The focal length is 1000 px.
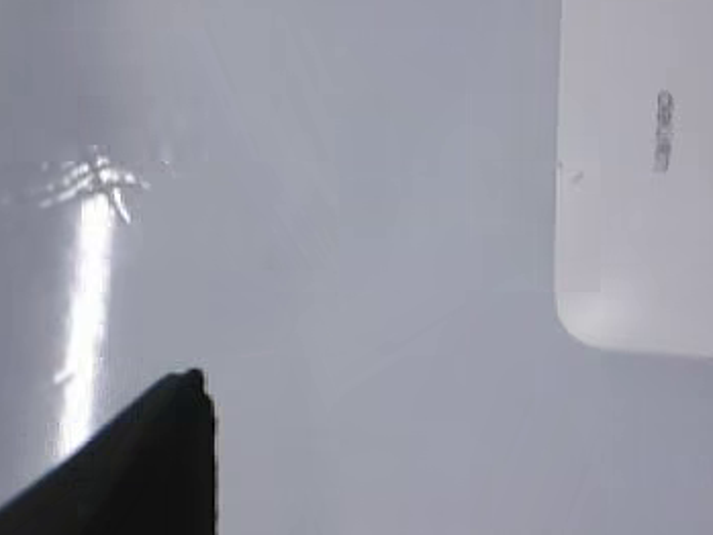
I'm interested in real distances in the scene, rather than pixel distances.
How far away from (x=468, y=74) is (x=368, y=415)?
120 millimetres

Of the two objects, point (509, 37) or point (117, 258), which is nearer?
point (509, 37)

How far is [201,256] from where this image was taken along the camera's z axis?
0.36 m

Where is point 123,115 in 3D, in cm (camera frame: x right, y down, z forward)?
(-8.2, -5.4, 36.6)

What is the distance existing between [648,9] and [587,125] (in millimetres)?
37

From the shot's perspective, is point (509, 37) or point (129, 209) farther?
point (129, 209)

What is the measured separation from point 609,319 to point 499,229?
0.05 m

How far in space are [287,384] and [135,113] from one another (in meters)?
0.11

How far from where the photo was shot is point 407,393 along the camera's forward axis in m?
0.34

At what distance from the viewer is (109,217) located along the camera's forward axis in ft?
1.22

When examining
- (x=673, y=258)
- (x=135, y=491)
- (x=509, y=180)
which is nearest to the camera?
(x=135, y=491)

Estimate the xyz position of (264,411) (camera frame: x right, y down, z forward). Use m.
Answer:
(-0.031, 0.050, 0.358)

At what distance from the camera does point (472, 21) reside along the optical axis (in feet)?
1.05

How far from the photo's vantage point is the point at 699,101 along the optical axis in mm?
275

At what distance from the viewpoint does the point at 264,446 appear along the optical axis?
1.179 ft

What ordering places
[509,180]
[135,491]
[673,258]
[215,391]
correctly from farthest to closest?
[215,391] → [509,180] → [673,258] → [135,491]

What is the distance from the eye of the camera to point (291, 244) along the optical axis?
35.0cm

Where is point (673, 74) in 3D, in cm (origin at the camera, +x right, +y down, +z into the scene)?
(9.0, -5.5, 27.7)

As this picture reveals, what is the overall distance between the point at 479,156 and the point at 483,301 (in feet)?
0.16

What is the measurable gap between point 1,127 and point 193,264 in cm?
8.9

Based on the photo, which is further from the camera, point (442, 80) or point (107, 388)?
point (107, 388)

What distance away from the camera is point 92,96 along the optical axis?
369mm

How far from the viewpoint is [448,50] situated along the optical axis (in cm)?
32.5
